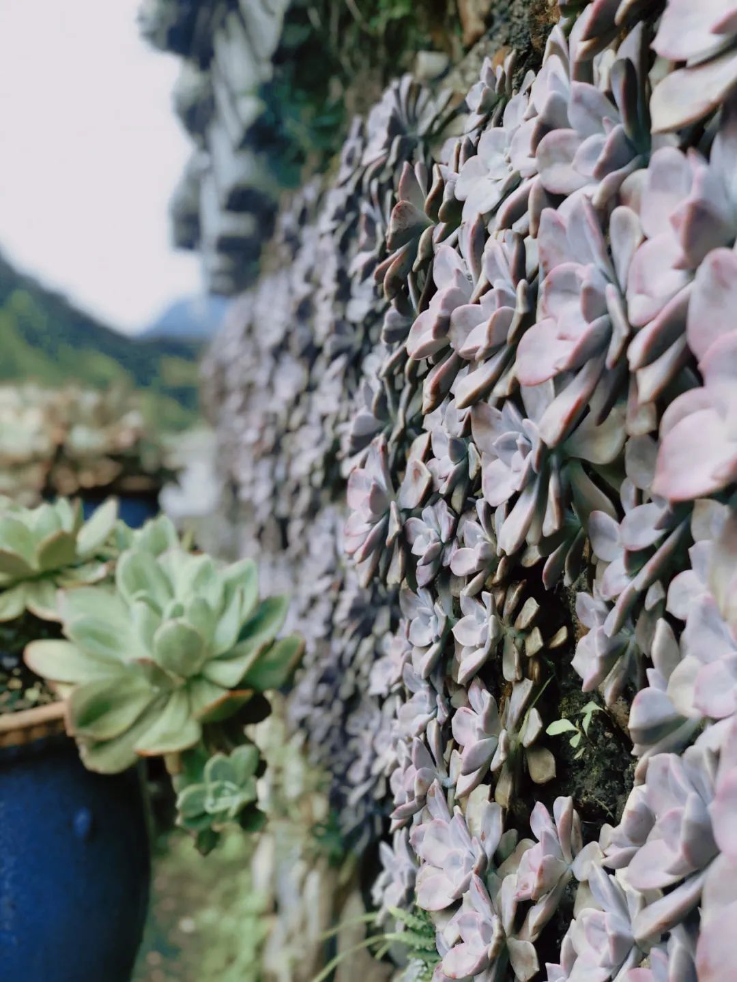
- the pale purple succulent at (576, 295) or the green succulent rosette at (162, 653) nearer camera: The pale purple succulent.
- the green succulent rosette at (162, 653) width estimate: 15 cm.
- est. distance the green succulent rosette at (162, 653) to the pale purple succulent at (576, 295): 34 cm.
